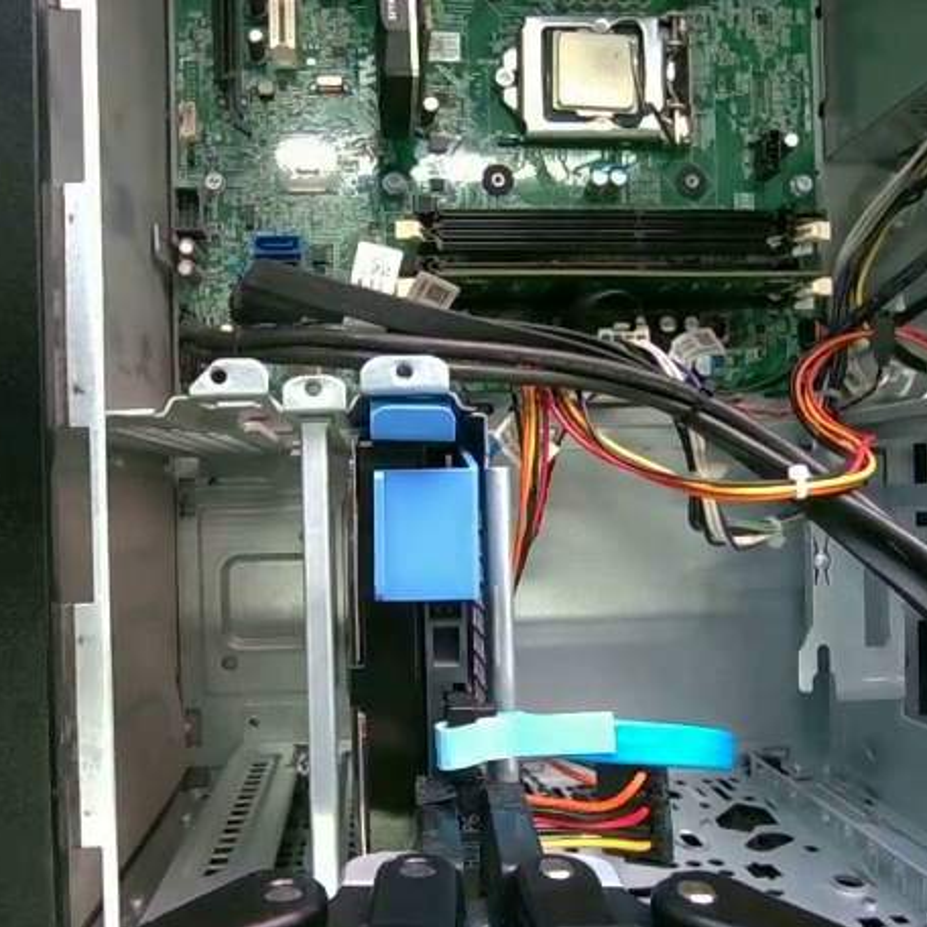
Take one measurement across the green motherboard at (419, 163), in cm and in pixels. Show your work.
True size: about 24.5 cm
Endpoints: (173, 163), (816, 163)
Size in the image = 816 - 173 = 643 px
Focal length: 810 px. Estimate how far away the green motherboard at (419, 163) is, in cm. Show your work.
Distance from the camera = focal length * true size / size in the image = 810 * 24.5 / 643 = 30.9 cm
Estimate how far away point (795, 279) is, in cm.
27.9
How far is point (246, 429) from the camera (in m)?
0.209
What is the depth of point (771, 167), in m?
0.301
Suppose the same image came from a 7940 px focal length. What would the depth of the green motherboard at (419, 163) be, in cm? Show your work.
Distance from the camera = focal length * true size / size in the image = 7940 * 24.5 / 643 = 302.5 cm
